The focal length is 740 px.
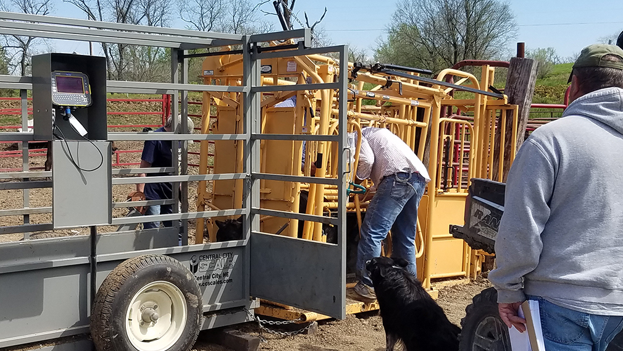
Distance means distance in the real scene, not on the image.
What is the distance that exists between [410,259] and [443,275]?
1.15 m

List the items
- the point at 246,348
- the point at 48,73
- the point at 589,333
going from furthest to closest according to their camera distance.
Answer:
the point at 246,348, the point at 48,73, the point at 589,333

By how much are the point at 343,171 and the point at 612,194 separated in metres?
2.80

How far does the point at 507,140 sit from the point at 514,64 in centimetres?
84

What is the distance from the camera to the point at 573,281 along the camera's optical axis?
264 centimetres

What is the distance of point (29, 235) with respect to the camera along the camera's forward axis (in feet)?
25.6

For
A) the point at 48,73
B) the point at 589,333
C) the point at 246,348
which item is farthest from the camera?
the point at 246,348

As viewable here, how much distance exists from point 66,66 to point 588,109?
3.49 meters

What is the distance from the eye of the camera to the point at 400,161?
21.6 feet

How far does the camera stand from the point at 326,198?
674 centimetres

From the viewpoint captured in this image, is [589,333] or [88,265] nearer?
[589,333]

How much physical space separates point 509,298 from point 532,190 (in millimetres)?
415

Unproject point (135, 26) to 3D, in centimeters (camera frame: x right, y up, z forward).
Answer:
(-122, 103, 506)

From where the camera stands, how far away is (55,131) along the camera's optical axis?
4778 mm

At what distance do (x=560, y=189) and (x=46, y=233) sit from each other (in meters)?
8.13

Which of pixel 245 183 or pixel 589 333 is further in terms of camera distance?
pixel 245 183

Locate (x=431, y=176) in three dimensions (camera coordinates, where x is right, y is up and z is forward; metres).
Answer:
(1.20, -0.01, 7.49)

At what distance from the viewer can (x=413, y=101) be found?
289 inches

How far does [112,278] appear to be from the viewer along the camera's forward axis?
482 cm

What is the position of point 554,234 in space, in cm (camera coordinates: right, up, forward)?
(86, -21, 268)

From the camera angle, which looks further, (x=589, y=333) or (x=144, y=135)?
(x=144, y=135)

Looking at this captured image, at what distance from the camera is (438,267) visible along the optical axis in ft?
25.8

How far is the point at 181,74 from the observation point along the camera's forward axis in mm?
6191
